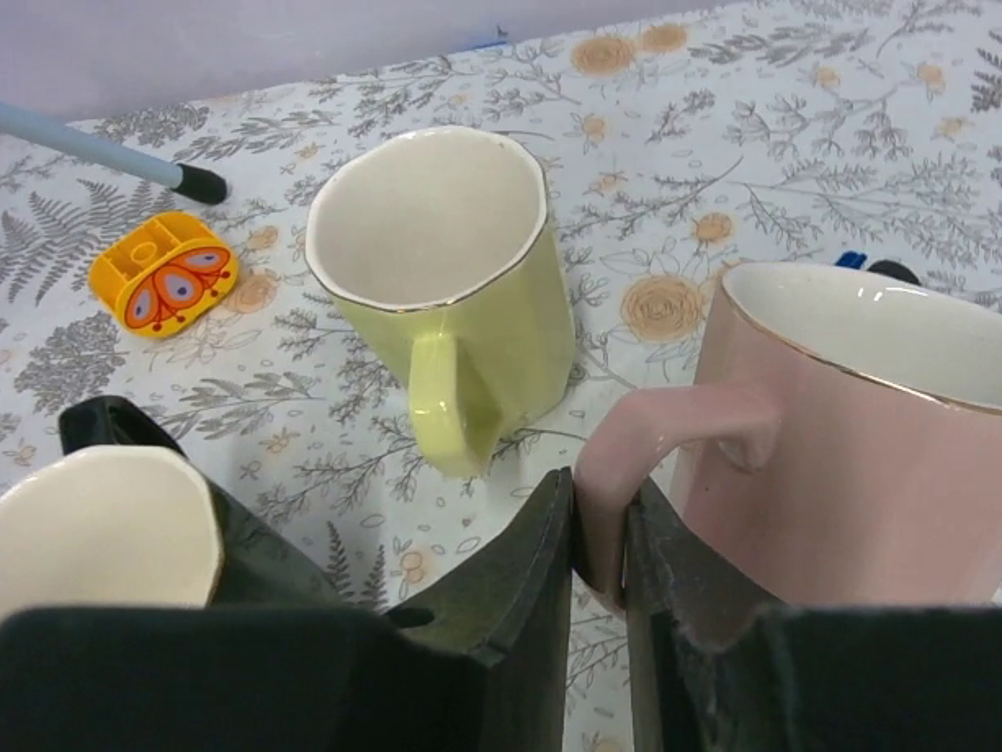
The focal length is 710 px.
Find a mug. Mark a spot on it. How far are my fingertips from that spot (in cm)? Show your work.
Where the fingertips would meet: pixel (597, 487), depth ≈ 14.9 cm
Mug: pixel (433, 260), depth ≈ 27.4 cm
Ahead = object depth - fingertip depth = 27.4 - 14.9 = 12.5 cm
Right of the fingertips ≈ -6.4 cm
Down from the fingertips ≈ -7.2 cm
Distance = √(ahead² + right² + down²) = √(12.5² + (-6.4)² + (-7.2)²) = 15.8 cm
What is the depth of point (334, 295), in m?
0.221
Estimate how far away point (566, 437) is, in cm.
31.3
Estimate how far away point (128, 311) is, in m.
0.340
